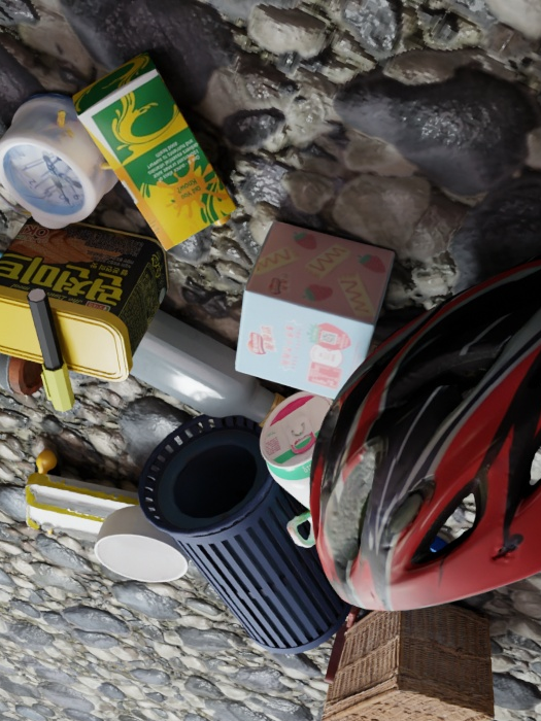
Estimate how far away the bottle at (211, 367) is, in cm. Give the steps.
Edge pixels: (140, 341), (269, 409)
Physical span across the view ≈ 12.9 cm
Span in the image = √((269 − 140)² + (409 − 341)²) = 146 px
Focal length ≈ 950 px
Depth = focal length × physical span ÷ span in the image = 950 × 12.9 ÷ 146 = 83.9 cm
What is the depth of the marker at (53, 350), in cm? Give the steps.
Edge pixels: (34, 287), (63, 411)
Physical span across the view ≈ 9.8 cm
Span in the image = √((63 − 34)² + (411 − 287)²) = 127 px
Depth = focal length × physical span ÷ span in the image = 950 × 9.8 ÷ 127 = 73.3 cm
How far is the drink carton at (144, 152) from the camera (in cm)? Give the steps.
Edge pixels: (107, 75), (198, 232)
Physical span across the view ≈ 12.5 cm
Span in the image = √((198 − 107)² + (232 − 75)²) = 181 px
Depth = focal length × physical span ÷ span in the image = 950 × 12.5 ÷ 181 = 65.6 cm
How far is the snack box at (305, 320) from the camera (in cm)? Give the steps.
Edge pixels: (330, 234), (287, 386)
Physical span across the view ≈ 11.7 cm
Span in the image = √((330 − 287)² + (386 − 234)²) = 158 px
Depth = focal length × physical span ÷ span in the image = 950 × 11.7 ÷ 158 = 70.3 cm
